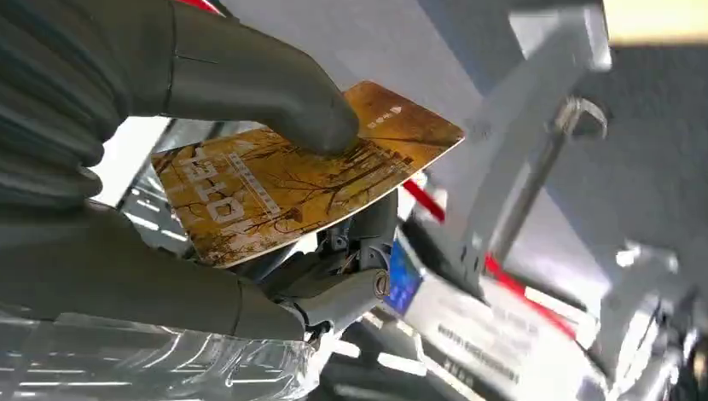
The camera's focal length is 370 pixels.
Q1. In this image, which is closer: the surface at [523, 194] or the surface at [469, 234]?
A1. the surface at [469, 234]

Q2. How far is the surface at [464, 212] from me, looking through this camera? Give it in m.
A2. roughly 1.18 metres

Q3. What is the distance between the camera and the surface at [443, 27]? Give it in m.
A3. roughly 1.75 metres

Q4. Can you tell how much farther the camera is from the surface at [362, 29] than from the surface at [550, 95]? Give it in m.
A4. roughly 0.82 metres

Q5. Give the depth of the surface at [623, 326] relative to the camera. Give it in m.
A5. roughly 2.62 metres

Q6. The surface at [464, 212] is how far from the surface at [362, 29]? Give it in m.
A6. roughly 1.41 metres

